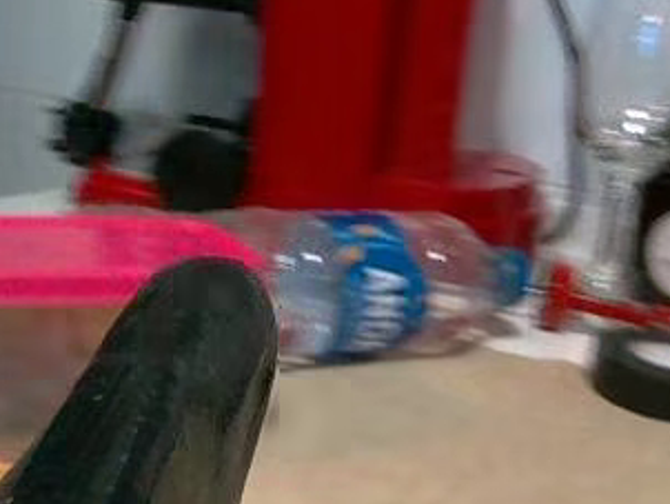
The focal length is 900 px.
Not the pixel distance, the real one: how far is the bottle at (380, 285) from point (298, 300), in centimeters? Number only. 3.6
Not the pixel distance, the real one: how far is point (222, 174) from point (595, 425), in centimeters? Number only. 23.9
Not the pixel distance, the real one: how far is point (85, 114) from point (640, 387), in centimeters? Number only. 41.0
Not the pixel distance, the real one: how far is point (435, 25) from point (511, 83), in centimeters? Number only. 16.8
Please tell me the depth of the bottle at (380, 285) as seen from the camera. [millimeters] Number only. 378
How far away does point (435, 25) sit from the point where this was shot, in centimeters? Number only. 48.4
